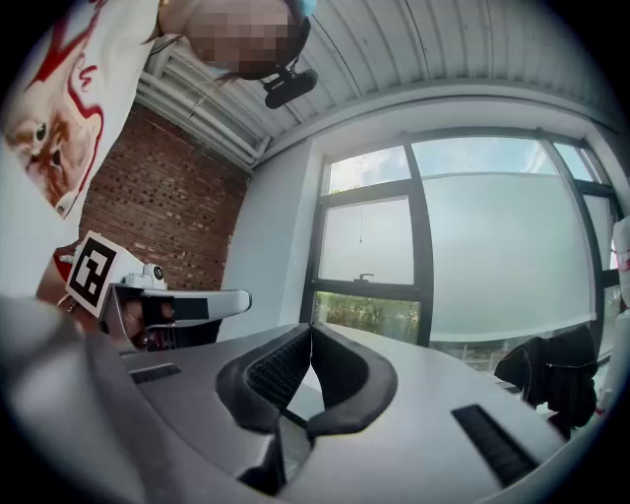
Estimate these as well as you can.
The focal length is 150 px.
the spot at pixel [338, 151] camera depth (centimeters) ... 158.5
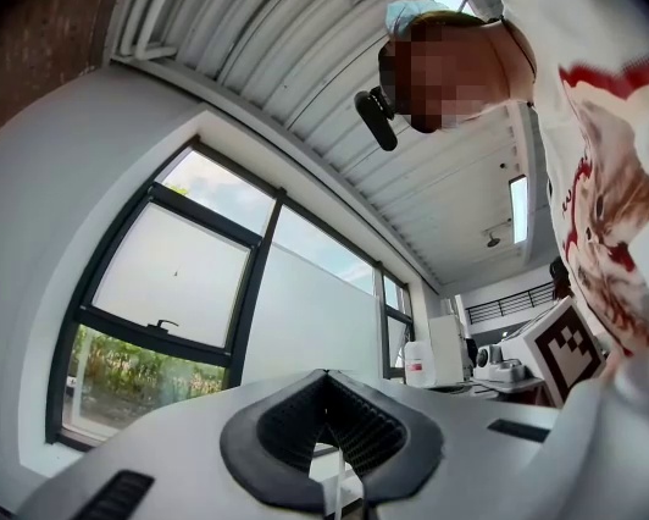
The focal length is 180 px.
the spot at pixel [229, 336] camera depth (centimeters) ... 95.4
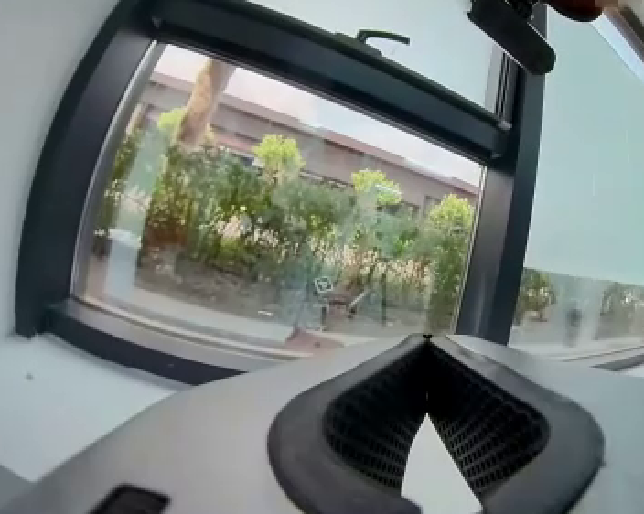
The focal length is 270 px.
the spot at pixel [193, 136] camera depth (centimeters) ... 54.9
